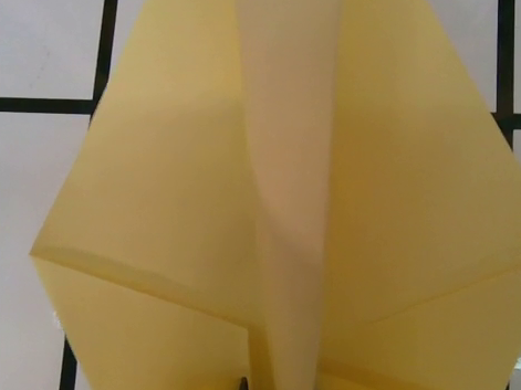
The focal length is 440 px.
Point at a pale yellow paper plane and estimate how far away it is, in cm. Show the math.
Position in the image: (179, 189)
Edges: (66, 332), (486, 112)
Size in the image = sqrt((486 - 66)**2 + (332 - 112)**2) = 474 px
Actual size ~ 10.5 cm
Distance from the camera = focal length * actual size / size in the image = 440 * 10.5 / 474 = 9.7 cm
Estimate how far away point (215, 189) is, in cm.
9.6
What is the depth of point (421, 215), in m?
0.094
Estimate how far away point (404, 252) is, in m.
0.094
